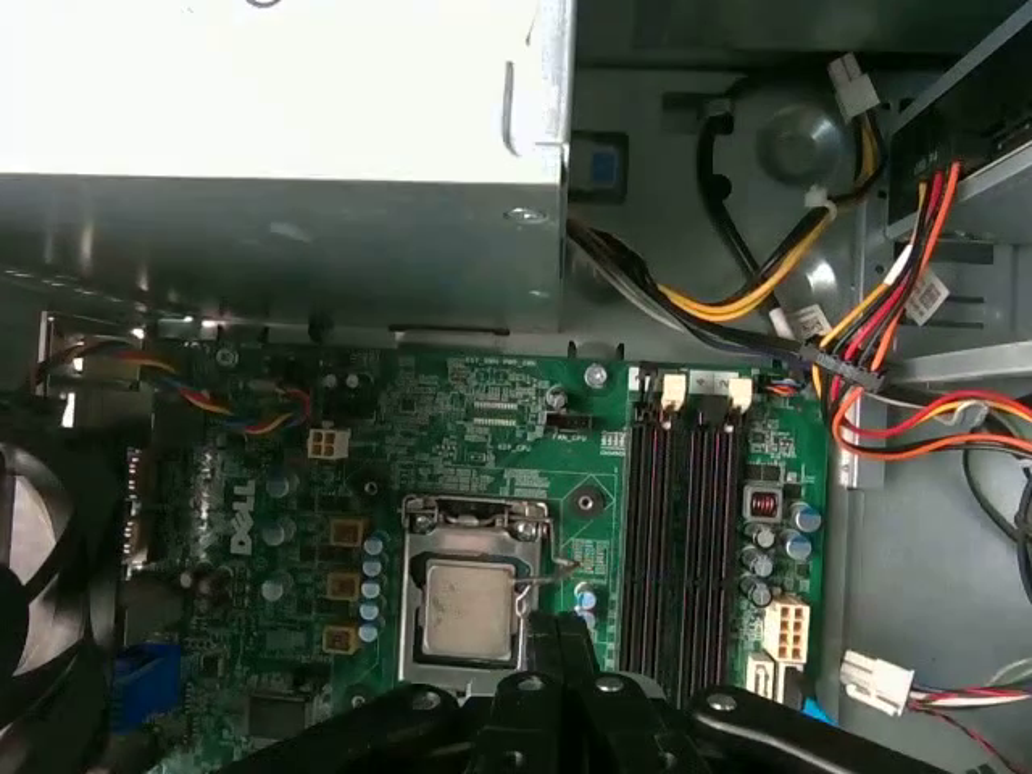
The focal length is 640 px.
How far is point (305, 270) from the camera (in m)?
0.142
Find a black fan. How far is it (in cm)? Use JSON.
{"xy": [58, 484], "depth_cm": 16.2}
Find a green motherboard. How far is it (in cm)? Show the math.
Location: (281, 531)
Opposite edges: (152, 556), (623, 570)
Size in the image = sqrt((623 - 152)^2 + (570 - 556)^2) = 471 px
Actual size: about 16.8 cm
Depth = focal length * actual size / size in the image = 640 * 16.8 / 471 = 22.8 cm
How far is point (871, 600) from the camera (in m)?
0.227
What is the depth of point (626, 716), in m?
0.097
